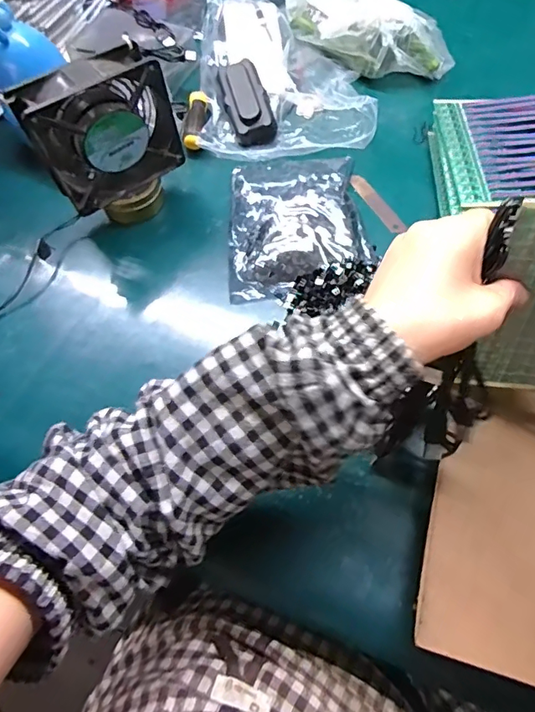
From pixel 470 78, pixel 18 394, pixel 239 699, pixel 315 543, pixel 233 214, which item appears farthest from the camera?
pixel 470 78

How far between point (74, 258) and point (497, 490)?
1.435ft

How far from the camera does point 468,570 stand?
32.5 centimetres

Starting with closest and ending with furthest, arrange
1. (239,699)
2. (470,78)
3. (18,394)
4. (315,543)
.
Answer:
(239,699) < (315,543) < (18,394) < (470,78)

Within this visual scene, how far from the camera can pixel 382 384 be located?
24.9cm

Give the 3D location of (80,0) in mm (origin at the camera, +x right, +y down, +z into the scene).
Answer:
(-266, -511, 663)

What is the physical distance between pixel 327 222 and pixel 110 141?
21.2 cm

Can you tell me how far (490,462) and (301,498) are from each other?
0.143 metres

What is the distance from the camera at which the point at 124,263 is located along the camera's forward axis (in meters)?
0.513

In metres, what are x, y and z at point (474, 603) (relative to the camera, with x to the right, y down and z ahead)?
(0.134, 0.155, 0.319)

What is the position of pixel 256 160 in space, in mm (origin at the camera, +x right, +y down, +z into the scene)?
(-11, -229, 541)

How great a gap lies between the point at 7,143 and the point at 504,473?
2.101ft

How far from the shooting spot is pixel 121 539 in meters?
0.269

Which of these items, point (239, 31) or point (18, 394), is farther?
point (239, 31)

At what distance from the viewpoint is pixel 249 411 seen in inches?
10.52

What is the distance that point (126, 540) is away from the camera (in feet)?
0.907

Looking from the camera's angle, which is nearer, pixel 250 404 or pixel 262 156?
pixel 250 404

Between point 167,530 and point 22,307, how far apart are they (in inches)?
11.84

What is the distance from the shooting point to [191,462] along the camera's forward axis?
0.272 metres

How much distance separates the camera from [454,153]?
478 millimetres

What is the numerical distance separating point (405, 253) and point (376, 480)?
195 millimetres

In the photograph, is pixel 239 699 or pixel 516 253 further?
pixel 239 699

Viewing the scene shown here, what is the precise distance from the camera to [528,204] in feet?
0.831
